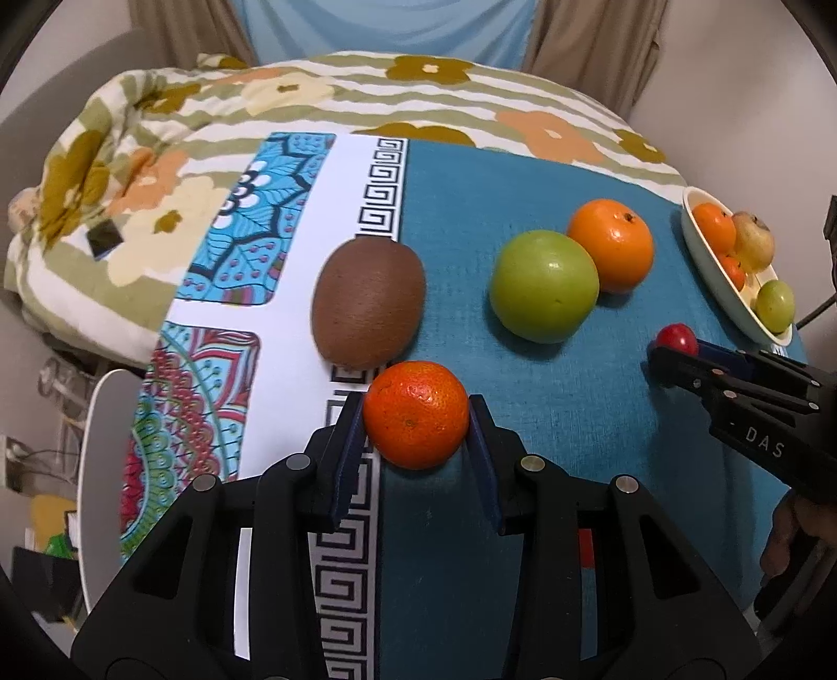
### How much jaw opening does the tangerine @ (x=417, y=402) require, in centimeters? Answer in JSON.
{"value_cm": 3.5}

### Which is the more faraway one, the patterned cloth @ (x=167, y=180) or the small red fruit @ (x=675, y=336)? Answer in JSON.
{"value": "patterned cloth"}

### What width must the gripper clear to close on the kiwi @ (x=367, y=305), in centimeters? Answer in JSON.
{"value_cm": 4.5}

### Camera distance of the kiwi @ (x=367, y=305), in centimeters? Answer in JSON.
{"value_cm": 12.3}

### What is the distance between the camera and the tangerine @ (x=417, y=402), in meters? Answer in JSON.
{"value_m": 0.098}

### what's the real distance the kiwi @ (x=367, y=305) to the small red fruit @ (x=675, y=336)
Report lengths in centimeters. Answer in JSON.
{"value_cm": 17.1}

